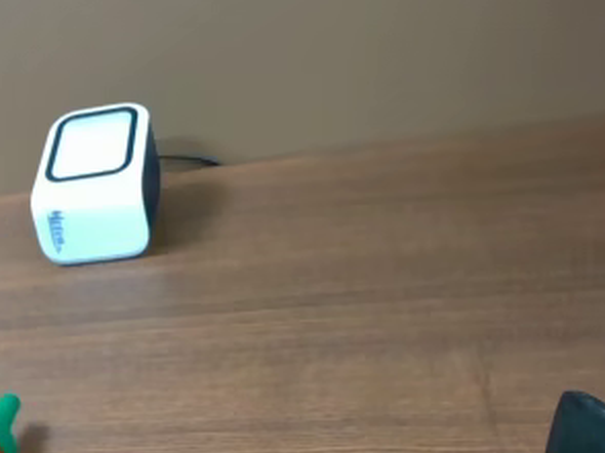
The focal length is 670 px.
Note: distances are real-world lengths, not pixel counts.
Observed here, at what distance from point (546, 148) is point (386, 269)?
215 millimetres

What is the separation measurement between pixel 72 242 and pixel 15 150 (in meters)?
0.19

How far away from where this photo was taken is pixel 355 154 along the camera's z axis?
0.62m

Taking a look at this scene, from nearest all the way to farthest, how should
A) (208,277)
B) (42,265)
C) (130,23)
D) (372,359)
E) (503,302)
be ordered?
1. (372,359)
2. (503,302)
3. (208,277)
4. (42,265)
5. (130,23)

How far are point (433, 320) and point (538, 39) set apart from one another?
0.31m

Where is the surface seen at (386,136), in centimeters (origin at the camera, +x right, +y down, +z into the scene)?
(7.7, -8.5, 63.2)

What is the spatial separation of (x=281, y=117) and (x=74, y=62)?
0.20 m

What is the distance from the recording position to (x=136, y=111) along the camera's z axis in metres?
0.55

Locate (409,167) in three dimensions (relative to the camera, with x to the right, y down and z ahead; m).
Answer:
(0.090, -0.052, 0.584)

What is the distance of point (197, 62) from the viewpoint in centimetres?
59.1

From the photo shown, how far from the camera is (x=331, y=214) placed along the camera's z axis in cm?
53.0

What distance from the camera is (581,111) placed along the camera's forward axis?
62.3 cm

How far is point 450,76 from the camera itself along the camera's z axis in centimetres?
60.3

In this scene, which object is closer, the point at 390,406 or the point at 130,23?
the point at 390,406

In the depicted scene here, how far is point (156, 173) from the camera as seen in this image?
21.98 inches

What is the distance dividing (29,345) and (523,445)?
30.1 centimetres

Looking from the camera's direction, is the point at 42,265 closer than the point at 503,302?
No

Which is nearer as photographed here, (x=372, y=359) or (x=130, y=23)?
(x=372, y=359)

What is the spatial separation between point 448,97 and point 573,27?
0.381 ft

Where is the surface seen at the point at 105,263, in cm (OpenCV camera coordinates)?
(-15.5, 2.9, 51.1)

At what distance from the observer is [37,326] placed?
44.8 cm

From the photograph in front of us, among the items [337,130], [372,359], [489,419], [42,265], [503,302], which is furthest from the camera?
[337,130]

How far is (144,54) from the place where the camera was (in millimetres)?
586
